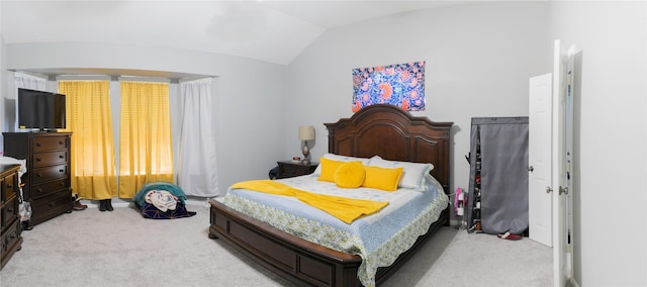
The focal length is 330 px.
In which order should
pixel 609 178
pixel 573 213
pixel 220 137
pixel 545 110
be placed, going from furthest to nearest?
pixel 220 137, pixel 545 110, pixel 573 213, pixel 609 178

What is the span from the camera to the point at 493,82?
373 cm

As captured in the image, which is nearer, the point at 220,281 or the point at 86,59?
the point at 220,281

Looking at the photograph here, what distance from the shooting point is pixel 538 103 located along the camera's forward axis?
3311 millimetres

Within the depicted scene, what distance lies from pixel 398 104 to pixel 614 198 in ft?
9.30

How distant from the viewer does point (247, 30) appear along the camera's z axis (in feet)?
15.0

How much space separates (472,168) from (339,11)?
8.41 feet

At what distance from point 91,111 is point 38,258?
100 inches

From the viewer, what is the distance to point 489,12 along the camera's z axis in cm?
373

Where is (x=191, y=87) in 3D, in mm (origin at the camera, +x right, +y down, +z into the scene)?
(-2064, -878, 5117)

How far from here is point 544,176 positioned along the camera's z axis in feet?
10.8

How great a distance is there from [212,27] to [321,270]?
11.6 ft

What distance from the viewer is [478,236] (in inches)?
140

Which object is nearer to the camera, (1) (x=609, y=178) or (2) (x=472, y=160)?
(1) (x=609, y=178)

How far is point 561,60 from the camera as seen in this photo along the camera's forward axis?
216 cm

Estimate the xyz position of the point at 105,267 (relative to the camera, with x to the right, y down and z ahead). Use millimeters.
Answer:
(-1835, 1043, 2754)

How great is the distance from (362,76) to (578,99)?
2.73 metres

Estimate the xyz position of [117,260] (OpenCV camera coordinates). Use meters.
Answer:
(-1.82, 1.04, 2.90)

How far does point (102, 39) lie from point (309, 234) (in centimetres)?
391

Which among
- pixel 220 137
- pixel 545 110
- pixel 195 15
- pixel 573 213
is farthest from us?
pixel 220 137

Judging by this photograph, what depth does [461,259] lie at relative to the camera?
2965 millimetres

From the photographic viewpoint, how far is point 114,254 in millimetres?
3037

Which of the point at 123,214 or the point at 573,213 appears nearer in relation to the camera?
the point at 573,213
